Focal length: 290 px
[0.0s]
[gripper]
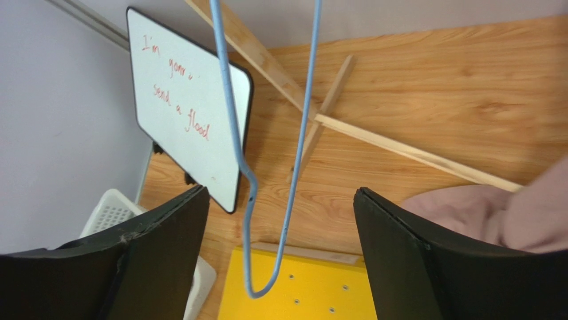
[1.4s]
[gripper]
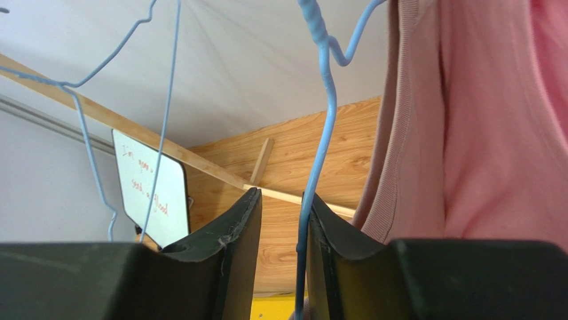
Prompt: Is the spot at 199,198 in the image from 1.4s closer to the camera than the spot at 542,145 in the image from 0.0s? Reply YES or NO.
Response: NO

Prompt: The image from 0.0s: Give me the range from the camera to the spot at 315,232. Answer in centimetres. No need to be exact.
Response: 52 cm

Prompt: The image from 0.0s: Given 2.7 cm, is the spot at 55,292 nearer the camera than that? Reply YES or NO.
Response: NO

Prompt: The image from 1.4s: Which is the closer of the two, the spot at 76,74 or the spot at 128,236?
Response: the spot at 76,74

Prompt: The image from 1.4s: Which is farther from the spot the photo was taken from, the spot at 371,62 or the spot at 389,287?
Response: the spot at 371,62

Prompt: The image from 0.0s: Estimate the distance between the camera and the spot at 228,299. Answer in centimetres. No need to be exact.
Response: 46 cm

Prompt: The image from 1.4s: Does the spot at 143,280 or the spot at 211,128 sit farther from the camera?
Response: the spot at 211,128

